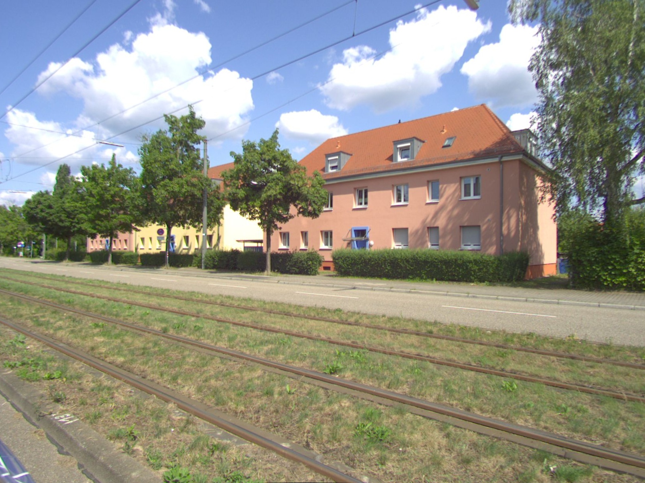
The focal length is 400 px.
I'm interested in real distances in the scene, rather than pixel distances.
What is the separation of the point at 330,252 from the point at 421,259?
32.7 ft

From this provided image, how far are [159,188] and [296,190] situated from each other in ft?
48.5

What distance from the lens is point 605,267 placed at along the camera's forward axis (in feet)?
53.2

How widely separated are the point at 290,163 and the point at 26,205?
44.2 m

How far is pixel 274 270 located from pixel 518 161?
16292 millimetres

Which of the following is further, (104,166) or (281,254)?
(104,166)

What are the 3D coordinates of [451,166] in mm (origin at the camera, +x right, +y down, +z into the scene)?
(7598, -4272, 23993)

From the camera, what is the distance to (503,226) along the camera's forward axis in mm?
22258

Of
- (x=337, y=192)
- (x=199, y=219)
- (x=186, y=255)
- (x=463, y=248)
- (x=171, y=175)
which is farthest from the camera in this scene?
(x=186, y=255)

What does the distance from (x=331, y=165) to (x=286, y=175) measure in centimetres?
664

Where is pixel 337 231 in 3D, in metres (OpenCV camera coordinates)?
(1.11, -0.74, 29.58)

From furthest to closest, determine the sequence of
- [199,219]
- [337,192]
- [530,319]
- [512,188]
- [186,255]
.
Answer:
[186,255]
[199,219]
[337,192]
[512,188]
[530,319]

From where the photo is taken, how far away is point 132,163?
1349 inches

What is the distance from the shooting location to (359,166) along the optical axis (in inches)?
1167

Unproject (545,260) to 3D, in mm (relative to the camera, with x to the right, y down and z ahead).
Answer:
(14161, 1168, 26199)

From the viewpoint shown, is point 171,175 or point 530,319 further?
point 171,175

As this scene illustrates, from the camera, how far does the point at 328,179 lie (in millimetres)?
30158

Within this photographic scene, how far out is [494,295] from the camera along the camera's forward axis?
15762mm

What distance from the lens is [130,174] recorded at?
1437 inches

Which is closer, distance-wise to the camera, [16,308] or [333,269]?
[16,308]

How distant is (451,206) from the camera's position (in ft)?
79.3

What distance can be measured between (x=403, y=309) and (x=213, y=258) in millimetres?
23656

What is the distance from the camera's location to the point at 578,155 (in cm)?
1552
